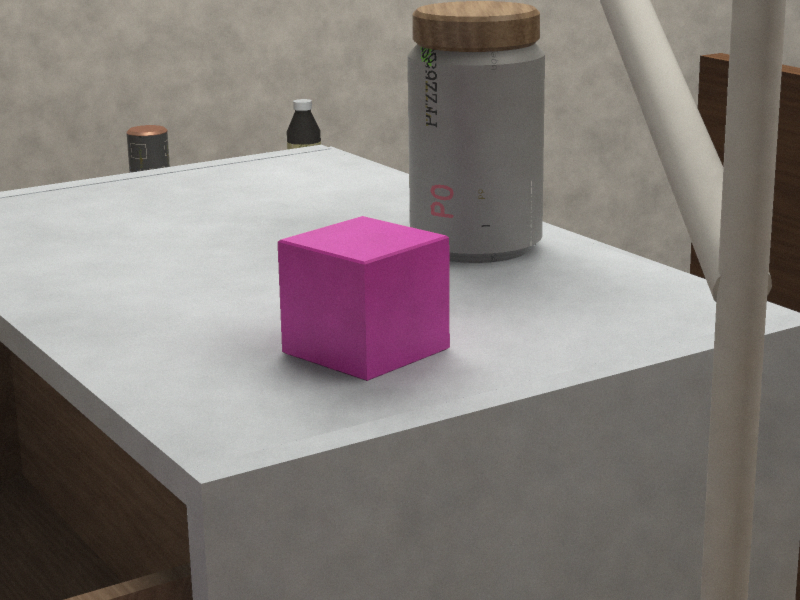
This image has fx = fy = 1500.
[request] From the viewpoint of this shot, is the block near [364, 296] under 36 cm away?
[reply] No.
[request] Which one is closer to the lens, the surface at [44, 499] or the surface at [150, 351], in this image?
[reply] The surface at [150, 351], it seems.
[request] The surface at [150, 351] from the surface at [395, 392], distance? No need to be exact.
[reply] I'd say 10 cm.
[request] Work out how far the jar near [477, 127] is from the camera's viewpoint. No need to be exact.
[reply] The camera is 65 cm from the jar near [477, 127].
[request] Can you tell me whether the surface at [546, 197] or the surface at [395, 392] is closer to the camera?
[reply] I'd say the surface at [395, 392].
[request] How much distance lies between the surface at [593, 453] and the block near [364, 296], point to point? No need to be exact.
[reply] Looks like 10 cm.
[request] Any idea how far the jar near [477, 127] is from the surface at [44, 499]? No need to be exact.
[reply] ~32 cm
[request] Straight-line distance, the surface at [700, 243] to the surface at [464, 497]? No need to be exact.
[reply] It comes to 19 cm.
